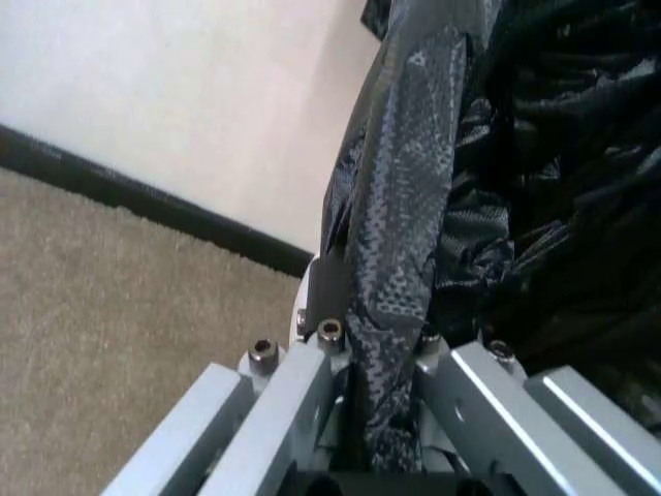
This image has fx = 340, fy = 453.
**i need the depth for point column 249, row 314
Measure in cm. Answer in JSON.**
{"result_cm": 50.4}

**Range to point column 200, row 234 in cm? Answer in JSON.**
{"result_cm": 50.2}

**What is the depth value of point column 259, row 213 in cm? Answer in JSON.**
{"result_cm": 48.9}

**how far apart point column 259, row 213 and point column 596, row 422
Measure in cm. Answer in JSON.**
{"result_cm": 45.5}

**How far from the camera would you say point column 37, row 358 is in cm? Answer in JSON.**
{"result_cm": 35.5}

